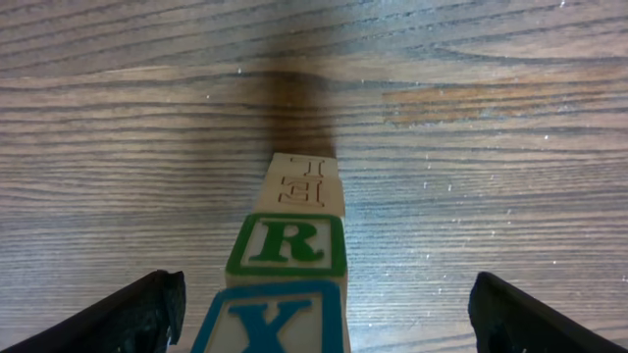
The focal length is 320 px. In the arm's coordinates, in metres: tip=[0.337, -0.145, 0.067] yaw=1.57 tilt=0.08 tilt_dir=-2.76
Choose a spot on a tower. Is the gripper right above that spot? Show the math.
Tower: pixel (292, 257)
Spot straight below the gripper: (317, 189)
Gap right in the image ≈ -0.005 m
Gap up in the image ≈ 0.017 m (measured parallel to the ground, though from here the point appears below the landing spot)
Image right, in the arm's axes = (cos(yaw), sin(yaw)) = (cos(1.57), sin(1.57)) = (0.001, 1.000)
Image up, in the arm's axes = (-sin(yaw), cos(yaw)) = (-1.000, 0.001)
Move = gap right · image right + gap up · image up = -0.005 · (0.001, 1.000) + 0.017 · (-1.000, 0.001) = (-0.017, -0.005) m
Goal = tip + move = (0.337, -0.145) + (-0.017, -0.005) = (0.320, -0.150) m
Length of the move = √((-0.017)² + (-0.005)²) = 0.018 m
Lined up (within 0.02 m)? 0.018 < 0.02, so yes
